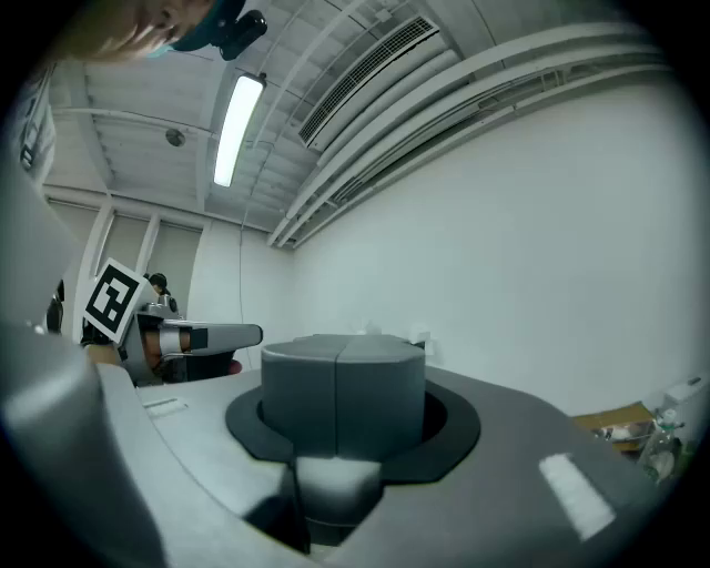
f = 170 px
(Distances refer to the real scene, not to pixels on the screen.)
From the spot at (249, 204), how far is the spot at (469, 239)? Use a full sentence.
Answer: The Euclidean distance from the spot at (249, 204) to the spot at (469, 239) measures 108 in.
From the spot at (229, 171), how far is the spot at (397, 209)? Use a full sentence.
Answer: The Euclidean distance from the spot at (229, 171) to the spot at (397, 209) measures 62 in.
From the spot at (504, 257), how far is the spot at (290, 422)? Use a full sentence.
Answer: The Euclidean distance from the spot at (504, 257) to the spot at (290, 422) measures 42 in.
Determine whether the spot at (504, 257) is located at a distance greater than 20 in from the camera.
Answer: yep
closest to cam between the spot at (249, 204) and the spot at (397, 209)? Use a full sentence.
Answer: Between the spot at (249, 204) and the spot at (397, 209), the one more in the foreground is the spot at (397, 209).
Which sits closer to the camera, the spot at (229, 171) or the spot at (469, 239), in this frame? Use a full sentence.
Answer: Of the spot at (229, 171) and the spot at (469, 239), the one in front from the camera's view is the spot at (469, 239).
Depth to the spot at (216, 172), please. Use a full sentence.
Answer: Relative to the camera, the spot at (216, 172) sits at a depth of 44 in.
